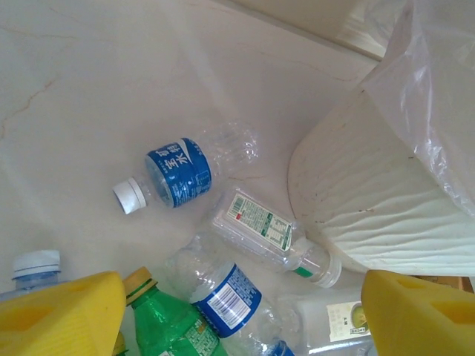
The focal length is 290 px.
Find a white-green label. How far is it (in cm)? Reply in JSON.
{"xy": [245, 211], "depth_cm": 28.8}
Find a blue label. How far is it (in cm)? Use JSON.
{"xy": [231, 304], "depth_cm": 25.7}
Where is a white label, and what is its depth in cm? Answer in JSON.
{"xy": [349, 324], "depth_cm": 28.9}
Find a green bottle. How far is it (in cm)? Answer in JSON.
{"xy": [171, 326], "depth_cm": 23.5}
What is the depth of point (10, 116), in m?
0.30
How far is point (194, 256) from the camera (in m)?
0.26
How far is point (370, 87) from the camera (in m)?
0.21
